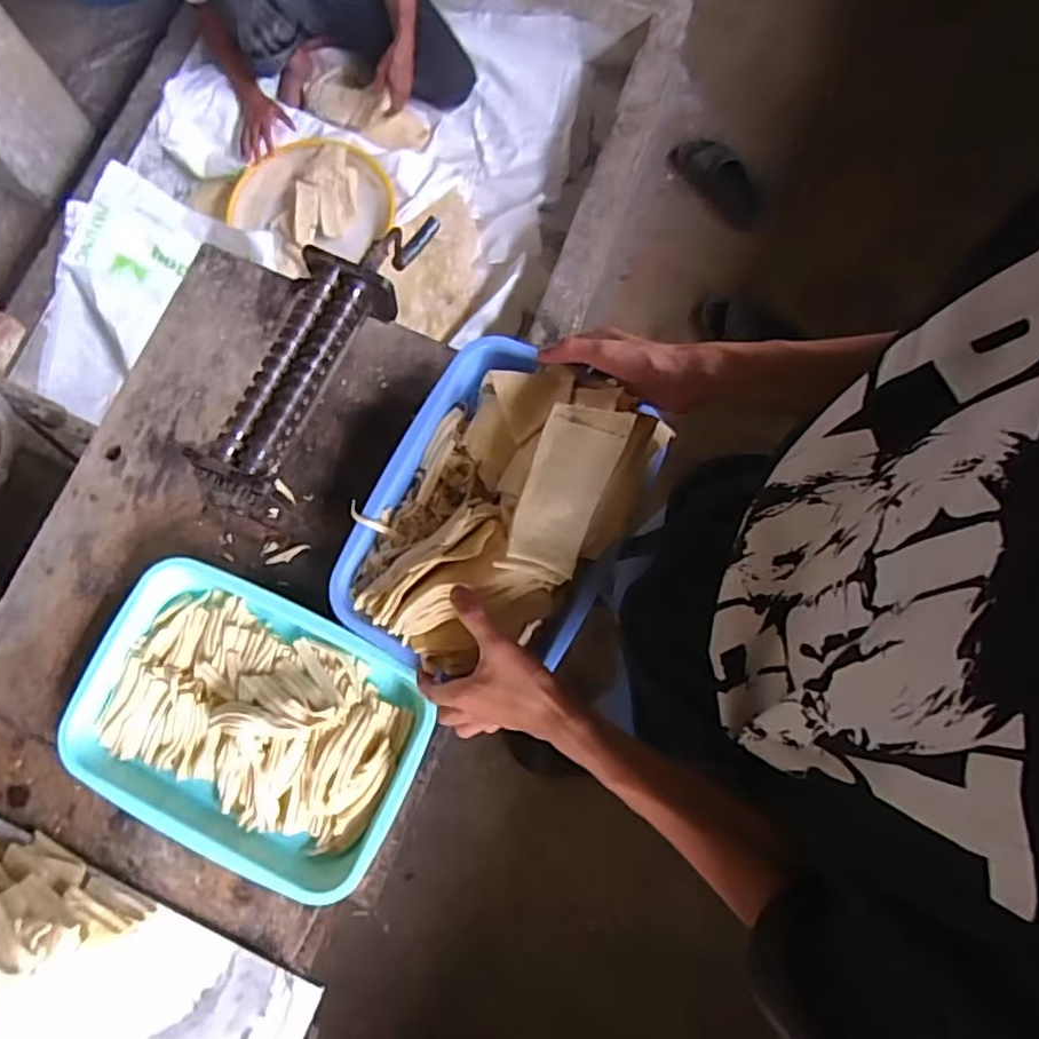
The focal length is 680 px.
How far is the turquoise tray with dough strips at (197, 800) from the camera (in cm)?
63.1
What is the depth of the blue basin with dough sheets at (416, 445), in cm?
61.1
